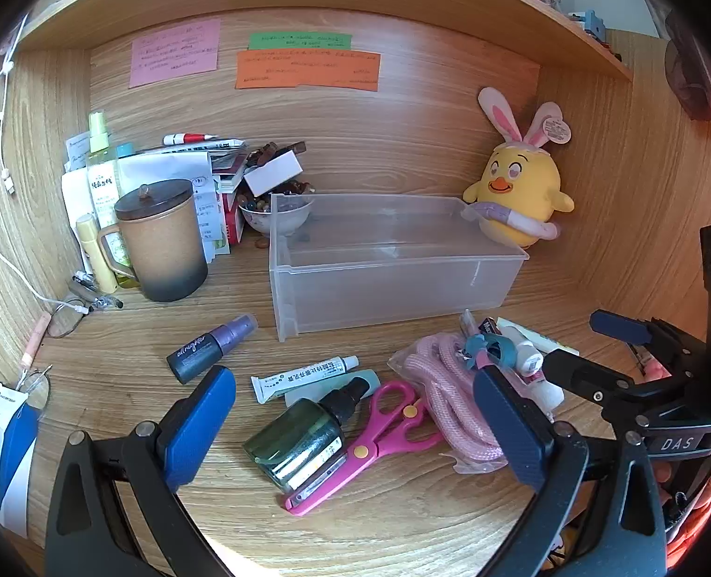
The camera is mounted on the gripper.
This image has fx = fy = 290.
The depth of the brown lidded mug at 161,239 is 22.4 centimeters.
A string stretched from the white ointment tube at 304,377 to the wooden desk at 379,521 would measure 11.8 centimeters.
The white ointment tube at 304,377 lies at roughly 20.5 centimeters from the camera.
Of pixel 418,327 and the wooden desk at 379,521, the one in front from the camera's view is the wooden desk at 379,521.
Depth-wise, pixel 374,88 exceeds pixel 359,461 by 19.7 centimeters.
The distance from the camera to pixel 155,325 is 24.0 centimeters.
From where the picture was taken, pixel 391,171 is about 44.6 centimeters away.
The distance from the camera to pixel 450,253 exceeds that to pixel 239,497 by 25.9 centimeters.
